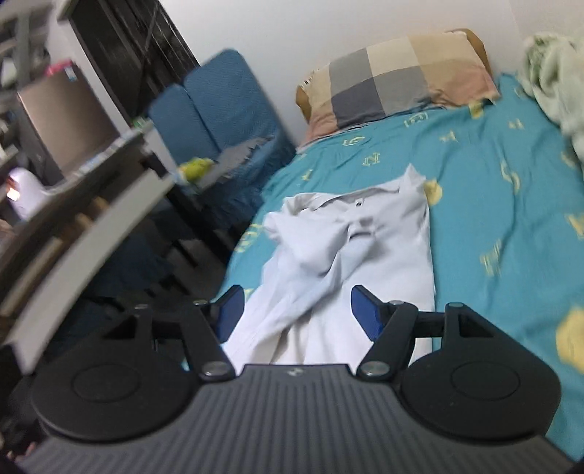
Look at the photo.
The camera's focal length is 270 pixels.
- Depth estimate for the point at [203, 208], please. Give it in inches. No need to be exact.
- 46 in or so.
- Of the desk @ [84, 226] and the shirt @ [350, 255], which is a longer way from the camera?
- Farther: the desk
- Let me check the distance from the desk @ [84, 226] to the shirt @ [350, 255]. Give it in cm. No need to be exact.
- Close to 70 cm.
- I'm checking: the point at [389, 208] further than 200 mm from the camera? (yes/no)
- Yes.
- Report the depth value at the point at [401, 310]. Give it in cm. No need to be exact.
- 9 cm.
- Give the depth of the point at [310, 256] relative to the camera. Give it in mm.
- Depth: 353 mm.
